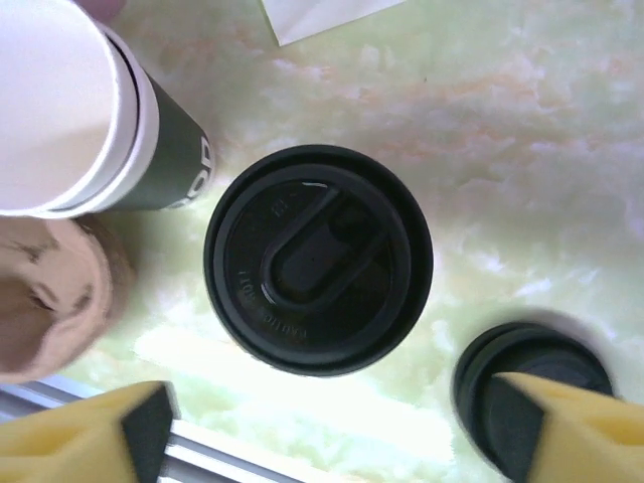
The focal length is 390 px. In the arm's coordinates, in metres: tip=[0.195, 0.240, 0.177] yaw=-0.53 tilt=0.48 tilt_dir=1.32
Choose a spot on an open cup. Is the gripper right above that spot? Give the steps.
Open cup: pixel (60, 112)
Spot straight below the gripper: (350, 349)
Offset right in the image: about -0.149 m
Offset up in the image: about 0.111 m
Image right, in the arm's axes = (cos(yaw), sin(yaw)) = (cos(-0.53), sin(-0.53)) = (0.863, -0.506)
Image up, in the arm's axes = (-sin(yaw), cos(yaw)) = (0.506, 0.863)
Move = offset right * image right + offset up * image up = -0.149 * (0.863, -0.506) + 0.111 * (0.506, 0.863) = (-0.072, 0.171) m
Goal = tip + move = (0.195, 0.240) + (-0.072, 0.171) = (0.123, 0.411) m
Length of the move = sqrt((-0.072)^2 + 0.171^2) = 0.186 m
Lined up (within 0.02 m)? 0.186 >= 0.02, so no
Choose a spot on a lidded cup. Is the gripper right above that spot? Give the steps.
Lidded cup: pixel (319, 260)
Spot straight below the gripper: (350, 349)
Offset right in the image: about -0.009 m
Offset up in the image: about 0.032 m
Image right, in the arm's axes = (cos(yaw), sin(yaw)) = (cos(-0.53), sin(-0.53)) = (0.863, -0.506)
Image up, in the arm's axes = (-sin(yaw), cos(yaw)) = (0.506, 0.863)
Move = offset right * image right + offset up * image up = -0.009 * (0.863, -0.506) + 0.032 * (0.506, 0.863) = (0.008, 0.032) m
Goal = tip + move = (0.195, 0.240) + (0.008, 0.032) = (0.203, 0.272) m
Length of the move = sqrt(0.008^2 + 0.032^2) = 0.033 m
Lined up (within 0.02 m)? 0.033 >= 0.02, so no
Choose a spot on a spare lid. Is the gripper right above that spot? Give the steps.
Spare lid: pixel (548, 360)
Spot straight below the gripper: (350, 349)
Offset right in the image: about 0.101 m
Offset up in the image: about -0.028 m
Image right, in the arm's axes = (cos(yaw), sin(yaw)) = (cos(-0.53), sin(-0.53)) = (0.863, -0.506)
Image up, in the arm's axes = (-sin(yaw), cos(yaw)) = (0.506, 0.863)
Move = offset right * image right + offset up * image up = 0.101 * (0.863, -0.506) + (-0.028) * (0.506, 0.863) = (0.073, -0.075) m
Goal = tip + move = (0.195, 0.240) + (0.073, -0.075) = (0.268, 0.165) m
Length of the move = sqrt(0.073^2 + (-0.075)^2) = 0.105 m
Lined up (within 0.02 m)? 0.105 >= 0.02, so no
